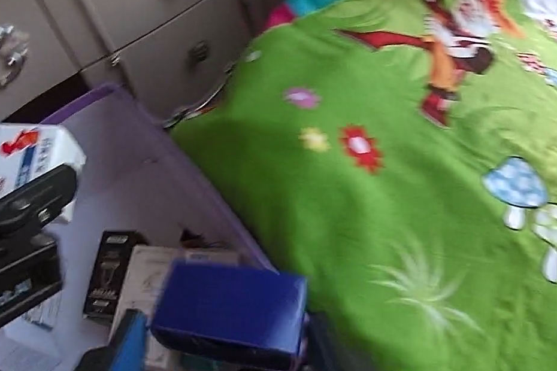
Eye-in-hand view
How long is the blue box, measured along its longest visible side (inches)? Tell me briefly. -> About 1.8 inches.
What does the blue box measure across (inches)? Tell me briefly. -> Approximately 1.2 inches.
